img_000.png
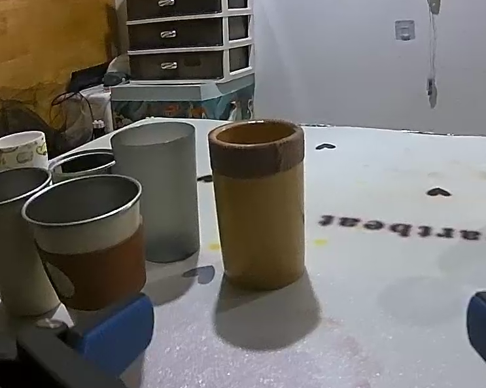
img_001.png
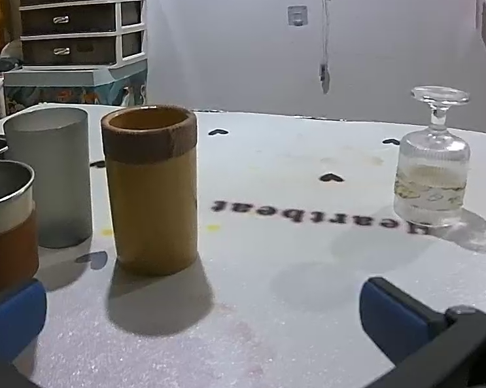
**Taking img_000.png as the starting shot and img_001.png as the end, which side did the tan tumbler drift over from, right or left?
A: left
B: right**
B: right

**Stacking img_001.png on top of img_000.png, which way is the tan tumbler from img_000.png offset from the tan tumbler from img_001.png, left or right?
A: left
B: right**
B: right

